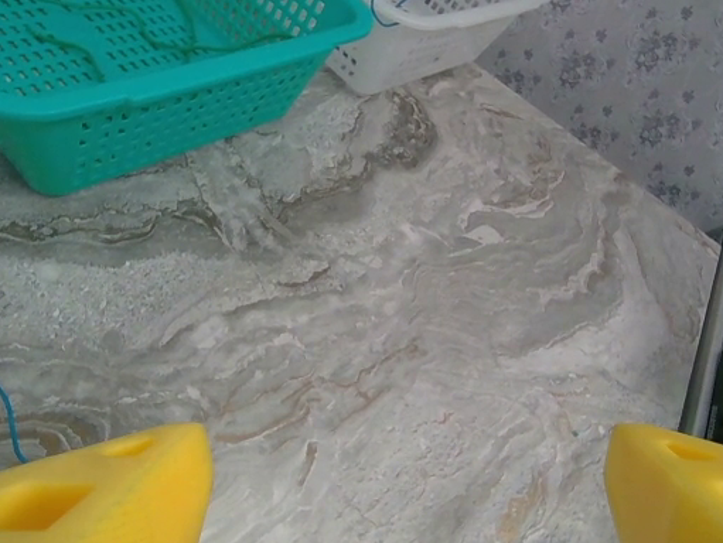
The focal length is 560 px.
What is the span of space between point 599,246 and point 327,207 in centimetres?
25.5

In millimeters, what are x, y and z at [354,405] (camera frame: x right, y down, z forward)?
(-4, 78, 329)

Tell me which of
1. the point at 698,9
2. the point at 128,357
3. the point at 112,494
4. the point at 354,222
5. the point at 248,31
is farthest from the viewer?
the point at 698,9

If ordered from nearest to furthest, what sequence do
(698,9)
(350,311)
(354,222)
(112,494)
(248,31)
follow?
(112,494)
(350,311)
(354,222)
(248,31)
(698,9)

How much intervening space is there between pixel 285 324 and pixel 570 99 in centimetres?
48.0

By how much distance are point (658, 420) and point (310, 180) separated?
313 millimetres

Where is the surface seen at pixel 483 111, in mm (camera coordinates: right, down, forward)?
(125, -165, 555)

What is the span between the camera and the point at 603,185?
550 millimetres

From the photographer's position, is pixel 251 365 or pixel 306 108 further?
pixel 306 108

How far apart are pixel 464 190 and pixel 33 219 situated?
316mm

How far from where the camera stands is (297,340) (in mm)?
341

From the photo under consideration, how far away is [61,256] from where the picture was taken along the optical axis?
0.33 metres

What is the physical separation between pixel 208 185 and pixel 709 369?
0.42 meters

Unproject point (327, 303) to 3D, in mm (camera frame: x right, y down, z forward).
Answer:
(-21, 20, 364)

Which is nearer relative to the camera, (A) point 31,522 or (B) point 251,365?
(A) point 31,522

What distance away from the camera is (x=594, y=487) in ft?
1.14

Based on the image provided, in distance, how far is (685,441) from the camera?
0.08 metres

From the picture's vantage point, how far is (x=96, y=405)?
286mm

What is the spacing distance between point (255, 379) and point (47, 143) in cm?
16.3

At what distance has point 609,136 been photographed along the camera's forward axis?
637mm

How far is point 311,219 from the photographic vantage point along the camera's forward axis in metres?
0.40

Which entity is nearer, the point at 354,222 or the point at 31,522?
the point at 31,522

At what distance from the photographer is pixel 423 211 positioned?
1.451 feet
